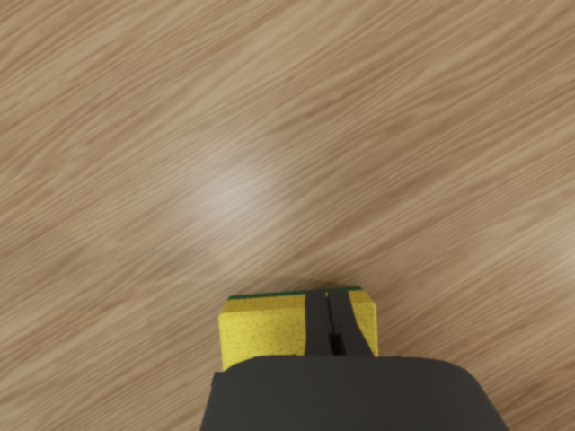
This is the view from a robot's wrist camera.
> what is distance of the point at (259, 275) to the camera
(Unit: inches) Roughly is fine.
around 7 in
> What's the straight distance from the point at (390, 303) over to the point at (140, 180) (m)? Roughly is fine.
around 0.18 m
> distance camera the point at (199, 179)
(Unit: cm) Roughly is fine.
around 17 cm
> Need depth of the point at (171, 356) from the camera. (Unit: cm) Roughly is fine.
around 18 cm
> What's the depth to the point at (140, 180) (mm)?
around 168 mm
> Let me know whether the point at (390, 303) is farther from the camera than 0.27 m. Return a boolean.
false
